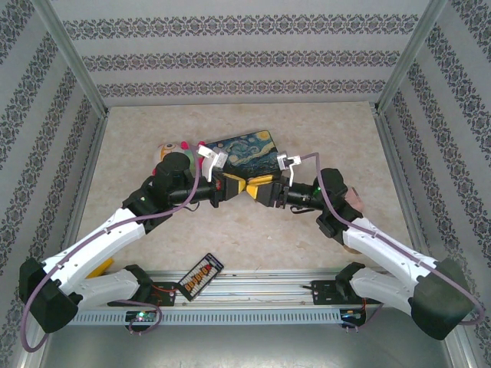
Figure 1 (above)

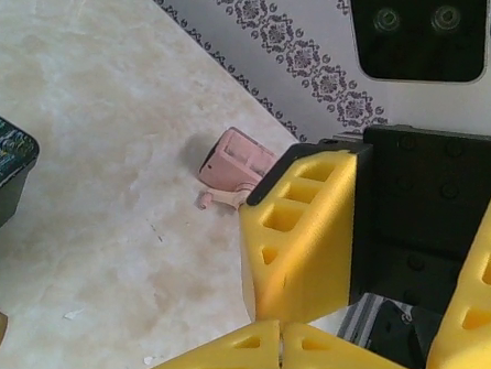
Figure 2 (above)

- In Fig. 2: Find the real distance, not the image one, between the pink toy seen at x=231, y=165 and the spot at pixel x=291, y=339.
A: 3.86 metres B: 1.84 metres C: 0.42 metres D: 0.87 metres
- C
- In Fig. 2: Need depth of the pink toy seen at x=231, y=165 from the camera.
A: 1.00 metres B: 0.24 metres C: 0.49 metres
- C
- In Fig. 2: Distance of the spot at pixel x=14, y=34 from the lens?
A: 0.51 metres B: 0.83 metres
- A
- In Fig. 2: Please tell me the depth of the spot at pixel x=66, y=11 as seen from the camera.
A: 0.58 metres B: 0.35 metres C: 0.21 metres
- A
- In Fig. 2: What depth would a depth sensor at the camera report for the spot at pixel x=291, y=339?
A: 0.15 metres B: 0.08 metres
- B
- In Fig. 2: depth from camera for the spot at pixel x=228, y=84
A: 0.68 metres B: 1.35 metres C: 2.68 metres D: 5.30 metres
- A
